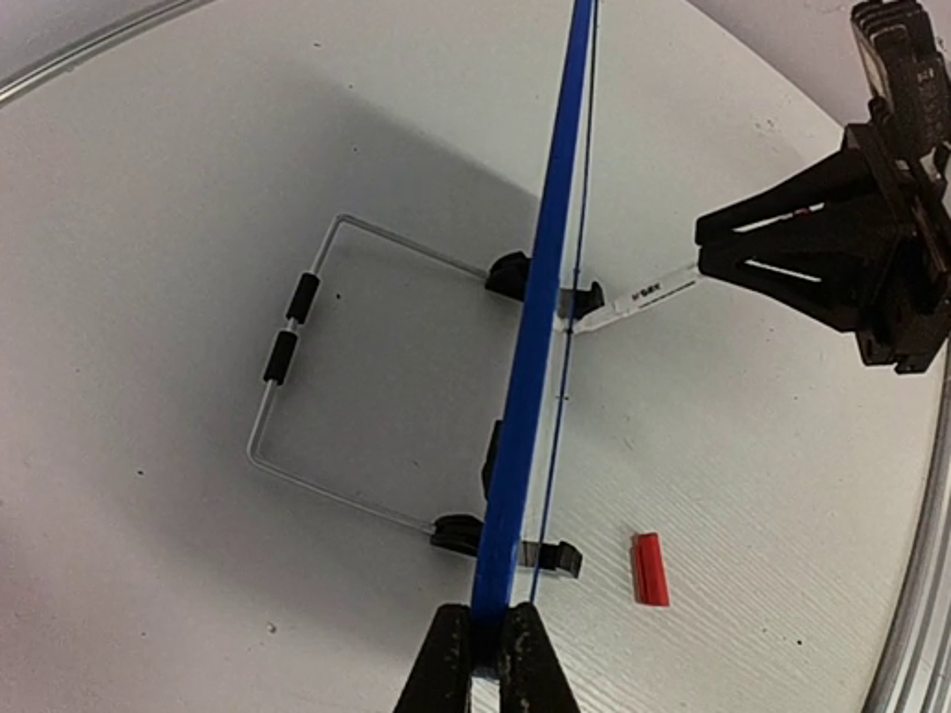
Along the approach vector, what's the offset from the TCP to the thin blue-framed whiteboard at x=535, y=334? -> 3.6 centimeters.
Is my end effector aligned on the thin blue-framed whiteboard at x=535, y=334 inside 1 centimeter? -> No.
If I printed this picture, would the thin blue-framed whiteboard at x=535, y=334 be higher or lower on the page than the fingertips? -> Higher.
